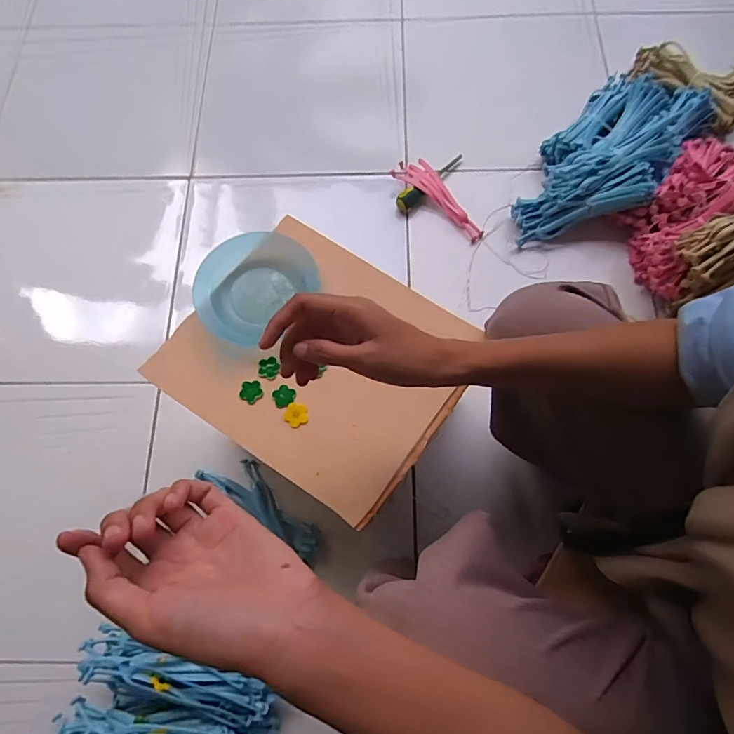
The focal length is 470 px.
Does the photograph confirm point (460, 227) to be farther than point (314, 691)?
Yes

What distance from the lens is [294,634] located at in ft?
0.665

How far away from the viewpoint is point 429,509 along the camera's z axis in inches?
26.43

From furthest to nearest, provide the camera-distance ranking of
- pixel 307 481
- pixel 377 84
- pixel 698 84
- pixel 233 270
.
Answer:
pixel 377 84 → pixel 698 84 → pixel 233 270 → pixel 307 481

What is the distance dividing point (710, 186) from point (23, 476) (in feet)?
3.696

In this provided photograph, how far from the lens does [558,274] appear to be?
785 mm

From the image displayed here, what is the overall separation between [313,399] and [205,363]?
0.114 meters

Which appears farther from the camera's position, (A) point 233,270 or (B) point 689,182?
(B) point 689,182

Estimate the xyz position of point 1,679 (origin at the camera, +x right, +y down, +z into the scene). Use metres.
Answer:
(-0.486, 0.416, 0.603)

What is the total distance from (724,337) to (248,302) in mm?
411

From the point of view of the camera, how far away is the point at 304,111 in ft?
4.321

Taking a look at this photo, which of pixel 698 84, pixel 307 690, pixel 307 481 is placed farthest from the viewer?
pixel 698 84

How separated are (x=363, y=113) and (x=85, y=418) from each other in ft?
3.456

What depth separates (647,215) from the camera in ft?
2.442

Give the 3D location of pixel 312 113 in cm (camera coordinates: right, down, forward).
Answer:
(-15.0, -69.3, 133.9)

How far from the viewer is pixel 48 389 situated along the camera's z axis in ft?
2.462

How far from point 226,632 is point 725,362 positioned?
33.0cm

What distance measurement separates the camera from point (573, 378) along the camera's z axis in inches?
13.52

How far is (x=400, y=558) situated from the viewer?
0.639 meters

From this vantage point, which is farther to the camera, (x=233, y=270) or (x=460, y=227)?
(x=460, y=227)

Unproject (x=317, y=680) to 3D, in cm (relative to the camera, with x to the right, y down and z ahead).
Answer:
(-2.2, 13.9, 20.1)

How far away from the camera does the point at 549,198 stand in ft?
2.511

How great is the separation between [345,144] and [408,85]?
0.307m
